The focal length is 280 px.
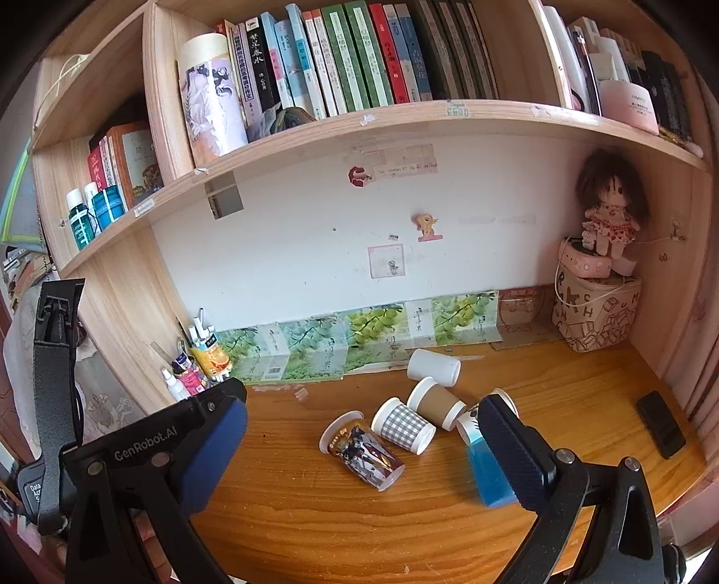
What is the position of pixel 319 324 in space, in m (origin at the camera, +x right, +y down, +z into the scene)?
(-0.103, 0.016, 0.643)

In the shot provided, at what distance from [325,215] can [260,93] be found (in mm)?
279

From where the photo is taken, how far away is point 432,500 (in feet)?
1.066

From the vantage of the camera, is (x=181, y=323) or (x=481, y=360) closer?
(x=481, y=360)

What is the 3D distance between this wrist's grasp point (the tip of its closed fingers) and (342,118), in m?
0.196

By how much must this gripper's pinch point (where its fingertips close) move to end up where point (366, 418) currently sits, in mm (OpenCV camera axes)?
(4, 149, 354)

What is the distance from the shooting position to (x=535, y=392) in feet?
1.422

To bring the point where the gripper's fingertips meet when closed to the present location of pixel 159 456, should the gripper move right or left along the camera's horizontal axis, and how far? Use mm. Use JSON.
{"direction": "left", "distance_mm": 65}

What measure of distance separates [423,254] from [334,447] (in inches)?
15.42

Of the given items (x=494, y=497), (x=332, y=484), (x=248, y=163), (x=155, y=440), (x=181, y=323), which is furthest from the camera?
(x=181, y=323)

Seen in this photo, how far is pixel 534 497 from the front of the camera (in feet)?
0.191

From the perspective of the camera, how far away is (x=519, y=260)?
52.3cm

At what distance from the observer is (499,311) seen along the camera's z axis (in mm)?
591

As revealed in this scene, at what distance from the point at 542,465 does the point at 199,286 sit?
72.9cm

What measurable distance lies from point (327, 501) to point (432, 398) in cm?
23.4

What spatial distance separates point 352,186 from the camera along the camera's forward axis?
0.474 metres

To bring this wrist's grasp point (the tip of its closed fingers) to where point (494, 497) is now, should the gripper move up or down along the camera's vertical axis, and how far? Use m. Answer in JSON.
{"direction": "down", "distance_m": 0.195}

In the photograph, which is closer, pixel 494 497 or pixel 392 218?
pixel 494 497

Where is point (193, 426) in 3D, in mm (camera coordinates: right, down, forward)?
(-78, 50, 103)

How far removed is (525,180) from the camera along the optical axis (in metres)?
0.430

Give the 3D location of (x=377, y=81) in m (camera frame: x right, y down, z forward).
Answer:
(0.017, -0.294, 0.253)

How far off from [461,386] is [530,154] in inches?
18.87

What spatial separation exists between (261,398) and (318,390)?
0.138 metres

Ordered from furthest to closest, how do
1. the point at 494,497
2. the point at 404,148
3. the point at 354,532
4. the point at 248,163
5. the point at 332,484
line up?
the point at 404,148 > the point at 332,484 > the point at 354,532 > the point at 494,497 > the point at 248,163

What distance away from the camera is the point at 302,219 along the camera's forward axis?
513 millimetres

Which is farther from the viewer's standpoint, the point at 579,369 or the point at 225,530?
the point at 579,369

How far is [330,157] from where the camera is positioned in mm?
444
